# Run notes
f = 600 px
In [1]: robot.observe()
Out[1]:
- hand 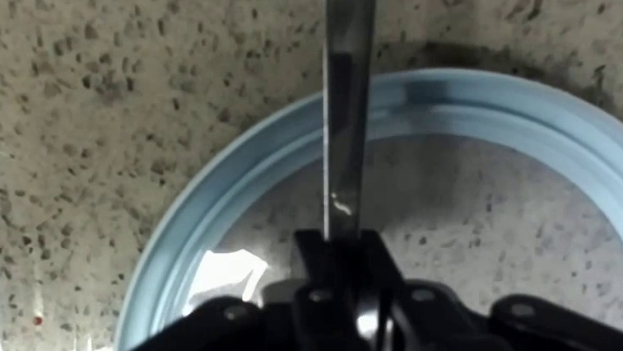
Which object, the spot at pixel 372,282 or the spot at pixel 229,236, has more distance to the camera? The spot at pixel 229,236
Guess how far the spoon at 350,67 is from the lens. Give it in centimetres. ~15.3 cm
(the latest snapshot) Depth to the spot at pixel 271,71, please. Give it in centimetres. ~17.7 cm
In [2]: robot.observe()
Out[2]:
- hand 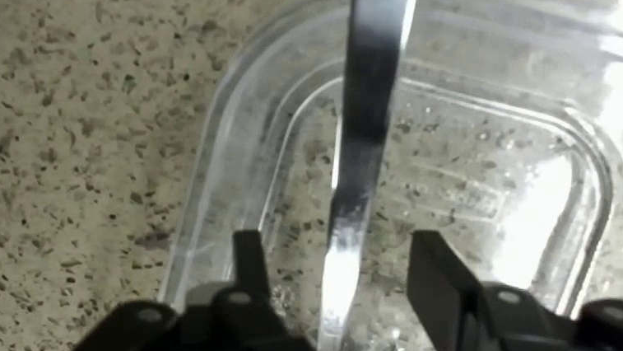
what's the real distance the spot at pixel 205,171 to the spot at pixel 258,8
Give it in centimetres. ~5.6 cm
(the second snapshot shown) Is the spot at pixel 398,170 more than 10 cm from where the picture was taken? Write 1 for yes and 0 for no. 1
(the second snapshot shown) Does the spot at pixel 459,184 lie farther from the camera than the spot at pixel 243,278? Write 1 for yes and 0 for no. 1
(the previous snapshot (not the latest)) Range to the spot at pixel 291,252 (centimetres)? ~18.2 cm
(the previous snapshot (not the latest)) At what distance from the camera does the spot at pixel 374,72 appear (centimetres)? ~18.3 cm
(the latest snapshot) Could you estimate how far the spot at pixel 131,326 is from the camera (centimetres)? ~11.1 cm
